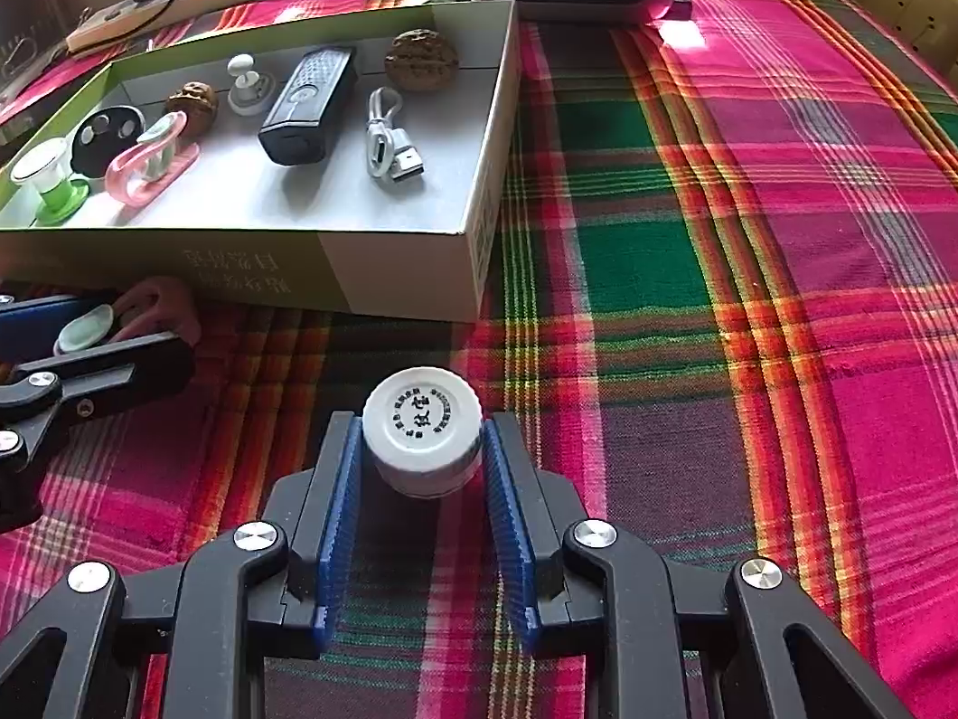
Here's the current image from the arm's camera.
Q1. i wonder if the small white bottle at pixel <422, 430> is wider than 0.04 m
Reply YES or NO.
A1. NO

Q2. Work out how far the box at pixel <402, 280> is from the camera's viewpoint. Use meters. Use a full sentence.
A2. From where the picture was taken, the box at pixel <402, 280> is about 0.146 m away.

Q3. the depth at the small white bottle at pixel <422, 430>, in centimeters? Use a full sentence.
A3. From the lens, the small white bottle at pixel <422, 430> is about 11.8 cm away.

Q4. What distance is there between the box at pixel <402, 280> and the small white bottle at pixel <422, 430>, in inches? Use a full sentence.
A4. A straight line from the box at pixel <402, 280> to the small white bottle at pixel <422, 430> would be 1.7 in long.

